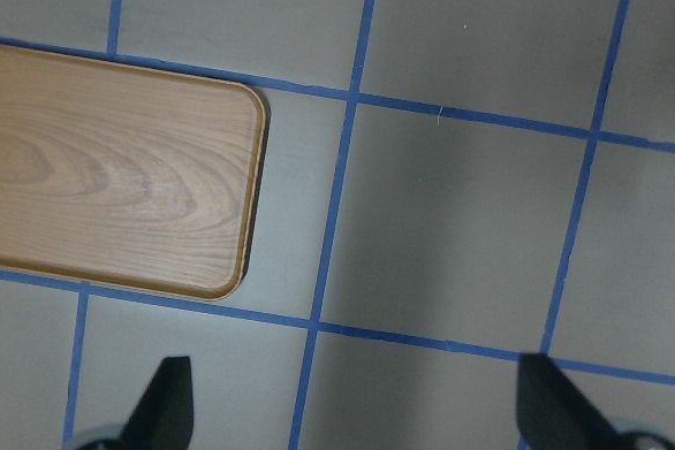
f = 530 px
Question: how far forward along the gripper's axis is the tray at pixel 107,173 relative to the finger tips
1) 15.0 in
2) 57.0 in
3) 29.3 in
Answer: 1

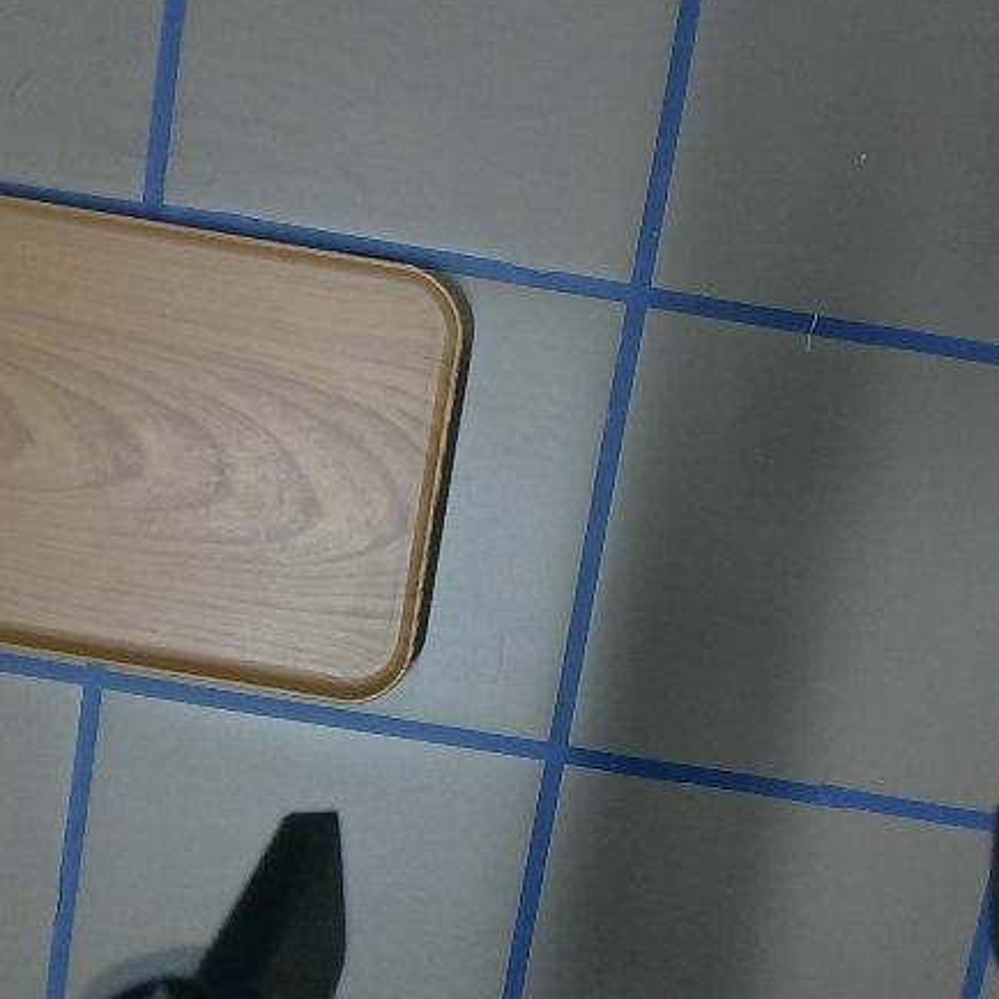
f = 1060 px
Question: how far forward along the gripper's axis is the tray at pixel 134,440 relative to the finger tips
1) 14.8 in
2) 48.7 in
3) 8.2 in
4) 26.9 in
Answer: 1

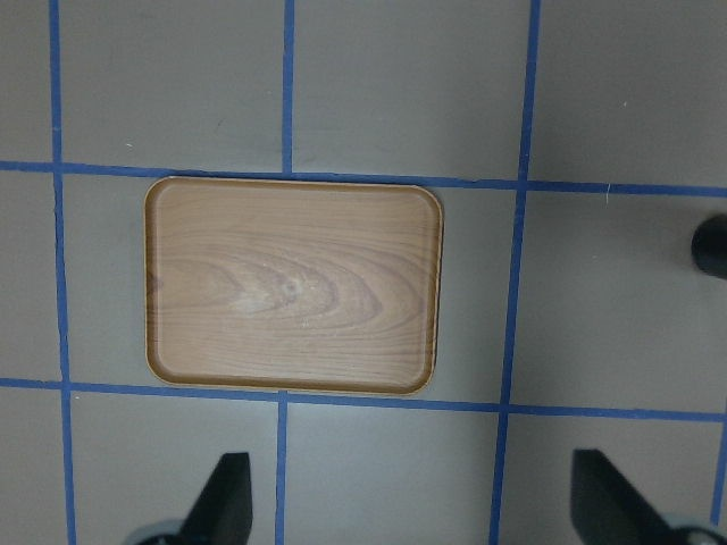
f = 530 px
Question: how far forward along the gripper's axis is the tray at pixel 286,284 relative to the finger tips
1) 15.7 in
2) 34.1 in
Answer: 1

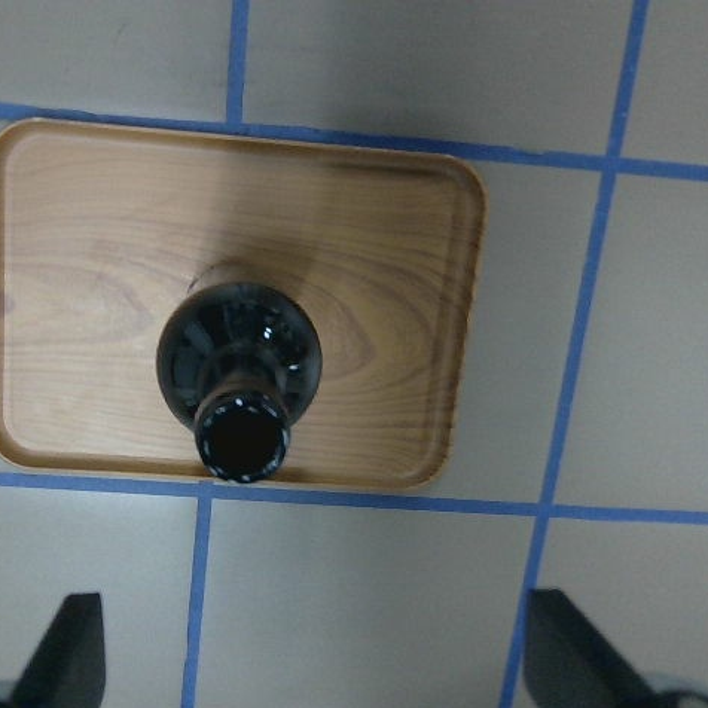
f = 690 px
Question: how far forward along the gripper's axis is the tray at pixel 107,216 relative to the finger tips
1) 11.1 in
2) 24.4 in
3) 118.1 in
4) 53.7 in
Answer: 1

